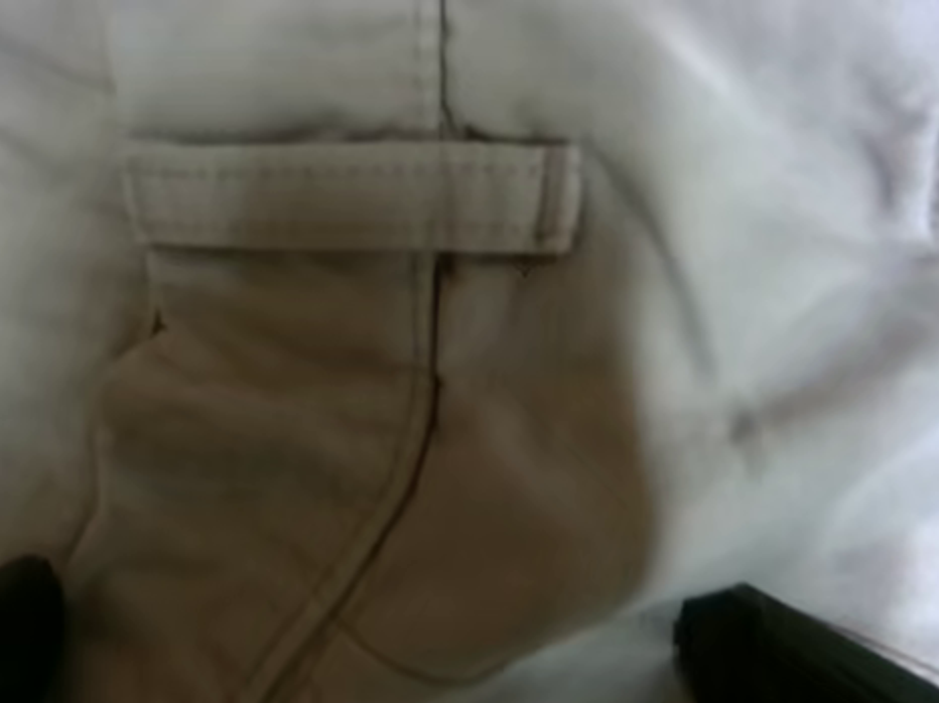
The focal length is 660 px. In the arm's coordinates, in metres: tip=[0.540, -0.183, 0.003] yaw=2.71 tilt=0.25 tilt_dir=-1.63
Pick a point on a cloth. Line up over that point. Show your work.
Cloth: at (381, 440)
Spot straight below the gripper: (371, 595)
Gap right in the image ≈ 0.002 m
Gap up in the image ≈ 0.025 m
Image right, in the arm's axes = (cos(yaw), sin(yaw)) = (cos(2.71), sin(2.71)) = (-0.908, 0.418)
Image up, in the arm's axes = (-sin(yaw), cos(yaw)) = (-0.418, -0.908)
Move = gap right × image right + gap up × image up = 0.002 × (-0.908, 0.418) + 0.025 × (-0.418, -0.908) = (-0.012, -0.022) m
New position = tip + move = (0.540, -0.183) + (-0.012, -0.022) = (0.528, -0.205) m
Distance to move = √((-0.012)² + (-0.022)²) = 0.025 m
Lined up before the move (within 0.02 m)? 0.025 ≥ 0.02, so no
